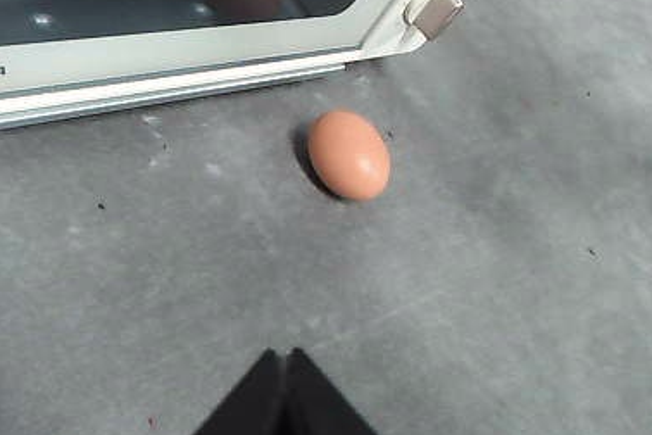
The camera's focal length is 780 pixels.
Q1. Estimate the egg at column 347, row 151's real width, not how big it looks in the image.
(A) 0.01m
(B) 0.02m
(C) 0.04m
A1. C

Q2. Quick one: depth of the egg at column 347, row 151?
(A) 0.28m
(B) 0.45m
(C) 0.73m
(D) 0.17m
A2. B

